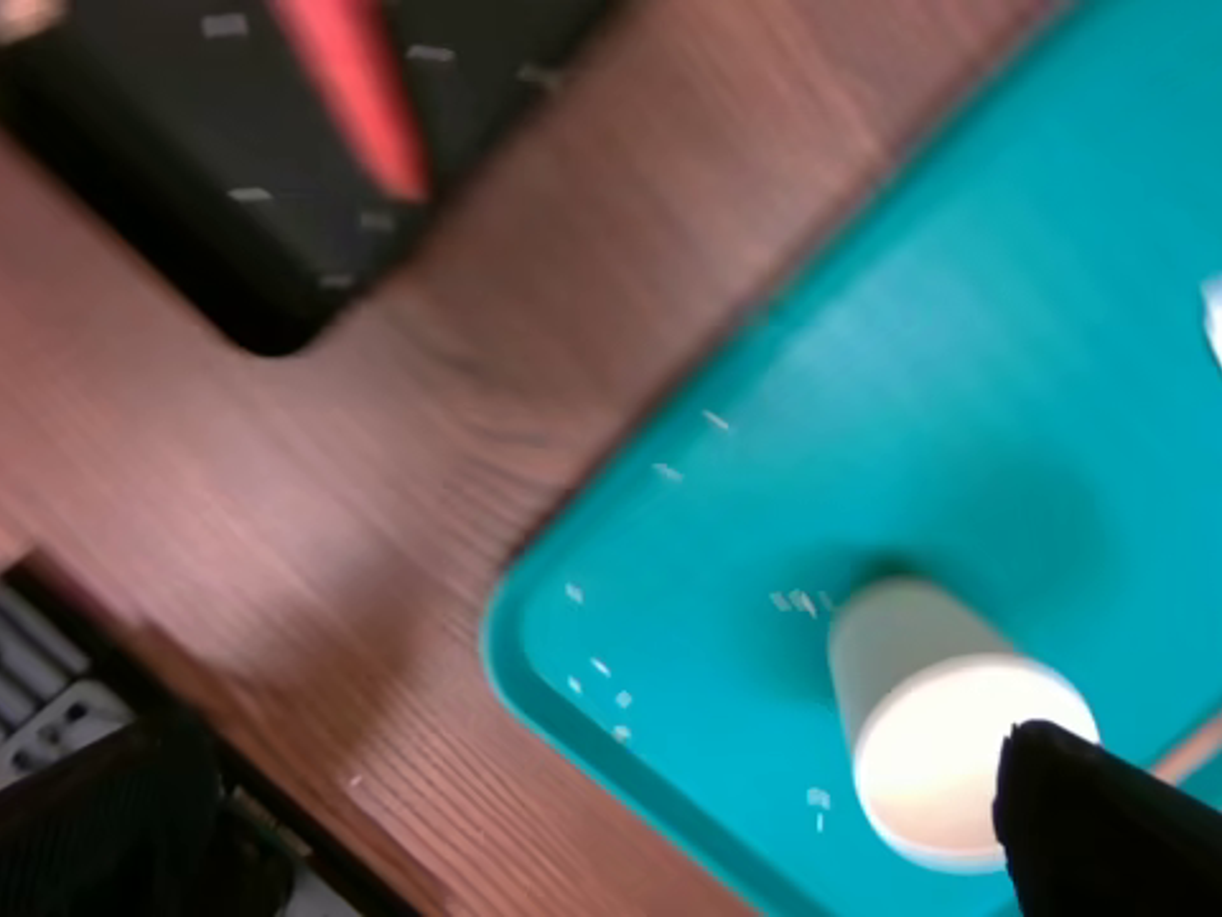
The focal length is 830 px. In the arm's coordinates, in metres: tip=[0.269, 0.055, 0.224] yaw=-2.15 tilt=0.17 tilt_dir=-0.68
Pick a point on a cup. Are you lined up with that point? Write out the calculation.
Cup: pixel (938, 686)
Spot straight below the gripper: (595, 378)
Gap right in the picture ≈ 0.107 m
Gap up in the picture ≈ -0.079 m
Picture right, in the arm's axes = (cos(yaw), sin(yaw)) = (cos(-2.15), sin(-2.15)) = (-0.547, -0.837)
Picture up, in the arm's axes = (-sin(yaw), cos(yaw)) = (0.837, -0.547)
Move = gap right × picture right + gap up × picture up = 0.107 × (-0.547, -0.837) + (-0.079) × (0.837, -0.547) = (-0.125, -0.046) m
Goal = tip + move = (0.269, 0.055) + (-0.125, -0.046) = (0.144, 0.009) m
Length of the move = √((-0.125)² + (-0.046)²) = 0.133 m
Lined up (within 0.02 m)? 0.133 ≥ 0.02, so no
